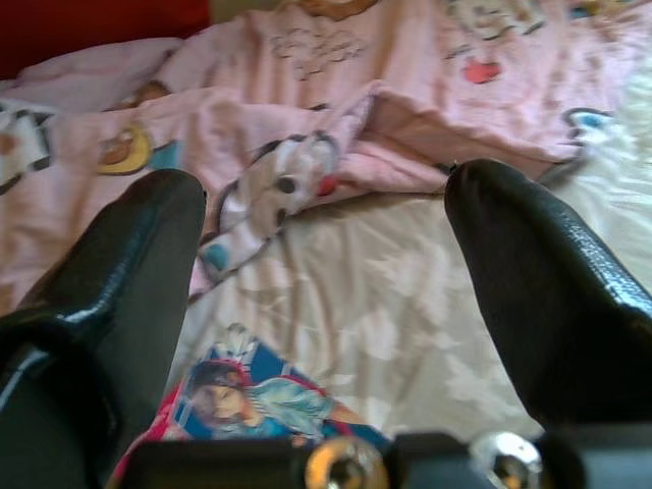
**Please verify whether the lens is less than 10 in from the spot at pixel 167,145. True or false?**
False.

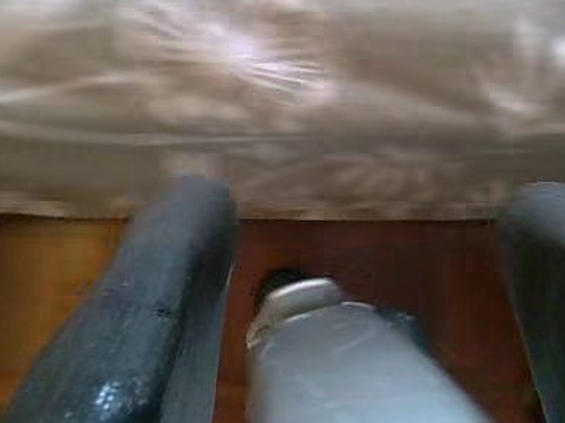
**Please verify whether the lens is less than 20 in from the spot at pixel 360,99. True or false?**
True.

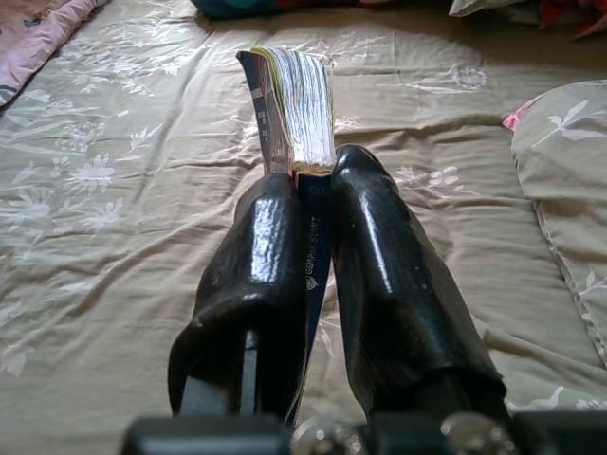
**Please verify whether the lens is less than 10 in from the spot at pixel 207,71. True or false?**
False.

